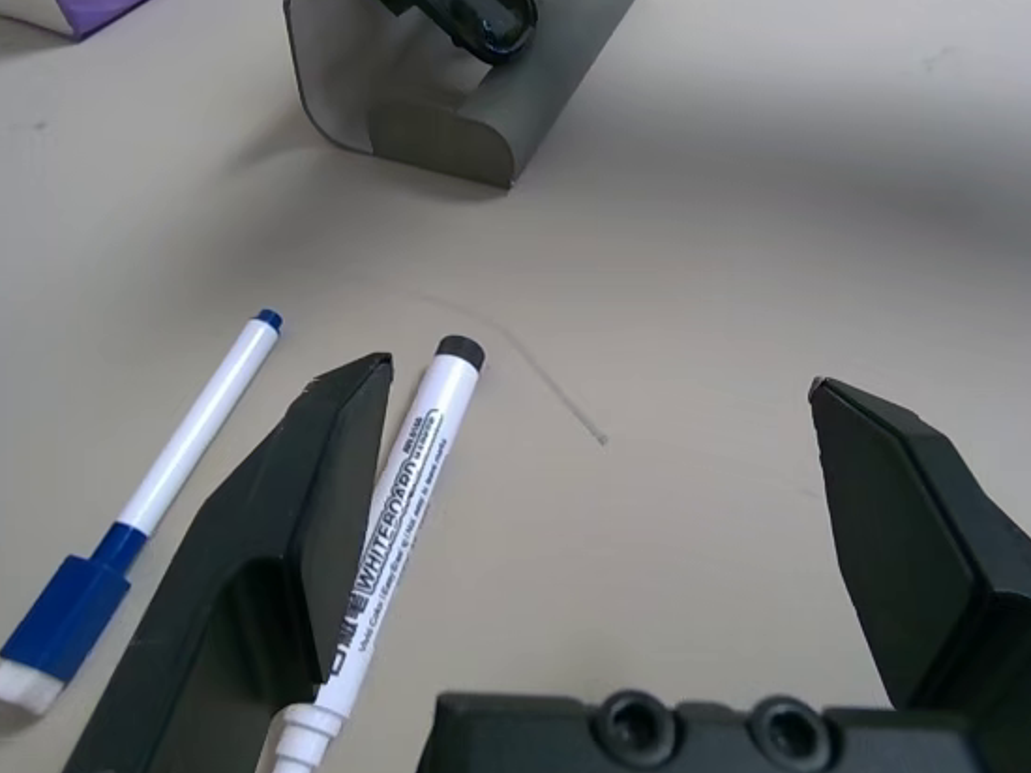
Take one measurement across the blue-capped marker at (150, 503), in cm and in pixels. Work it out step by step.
True span ≈ 12.0 cm
Edges: (9, 702), (282, 320)
Apparent span = √((282 - 9)² + (702 - 320)²) = 470 px
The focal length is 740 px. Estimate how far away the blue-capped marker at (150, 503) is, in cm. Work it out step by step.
Distance = focal length × true span / apparent span = 740 × 12.0 / 470 = 18.9 cm
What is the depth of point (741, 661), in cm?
17.6
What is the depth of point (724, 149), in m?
0.287
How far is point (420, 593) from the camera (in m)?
0.189
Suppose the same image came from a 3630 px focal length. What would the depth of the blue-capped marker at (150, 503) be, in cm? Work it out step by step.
Distance = focal length × true span / apparent span = 3630 × 12.0 / 470 = 92.7 cm
